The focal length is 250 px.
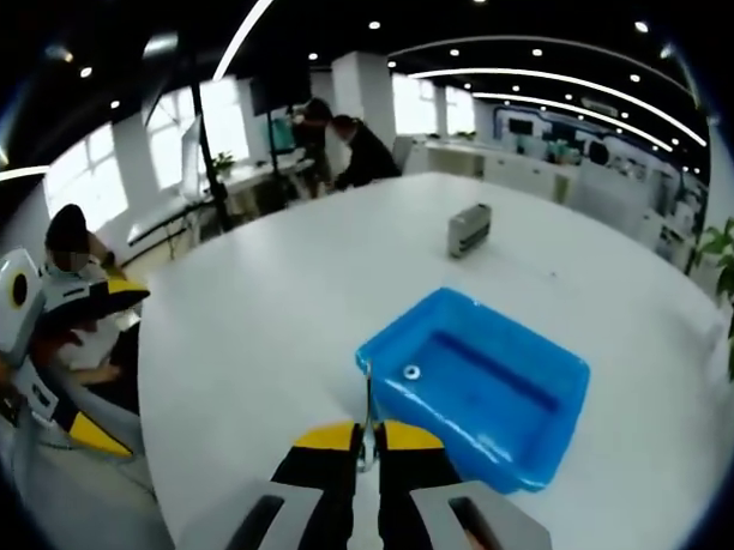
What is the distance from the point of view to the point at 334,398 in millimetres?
209

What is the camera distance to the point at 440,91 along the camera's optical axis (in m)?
4.281

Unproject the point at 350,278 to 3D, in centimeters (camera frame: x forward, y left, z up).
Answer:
(37.2, 2.4, -0.5)

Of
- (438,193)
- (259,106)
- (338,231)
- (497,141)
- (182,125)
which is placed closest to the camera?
(338,231)

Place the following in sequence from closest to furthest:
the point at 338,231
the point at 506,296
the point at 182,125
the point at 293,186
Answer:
the point at 506,296 < the point at 338,231 < the point at 293,186 < the point at 182,125

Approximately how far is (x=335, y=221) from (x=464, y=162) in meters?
3.065

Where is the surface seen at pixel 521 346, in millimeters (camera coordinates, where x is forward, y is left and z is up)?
(193, -140, -62)

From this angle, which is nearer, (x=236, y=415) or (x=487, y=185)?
(x=236, y=415)

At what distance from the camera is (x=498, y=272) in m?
0.360

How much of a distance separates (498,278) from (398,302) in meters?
0.164

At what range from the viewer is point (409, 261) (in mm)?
401

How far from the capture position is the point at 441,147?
2.727 meters

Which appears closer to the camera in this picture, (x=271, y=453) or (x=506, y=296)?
(x=271, y=453)

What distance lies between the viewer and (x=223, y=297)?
1.180ft

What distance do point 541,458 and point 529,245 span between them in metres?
0.431

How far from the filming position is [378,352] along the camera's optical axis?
201 mm

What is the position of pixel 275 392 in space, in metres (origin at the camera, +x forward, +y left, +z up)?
(0.216, 0.090, -0.113)

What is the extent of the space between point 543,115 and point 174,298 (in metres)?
5.870

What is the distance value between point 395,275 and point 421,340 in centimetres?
14.5

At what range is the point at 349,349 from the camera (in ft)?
0.850

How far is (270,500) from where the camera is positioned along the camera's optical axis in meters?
0.041

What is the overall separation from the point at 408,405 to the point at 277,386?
0.134 meters

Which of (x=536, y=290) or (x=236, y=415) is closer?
(x=236, y=415)
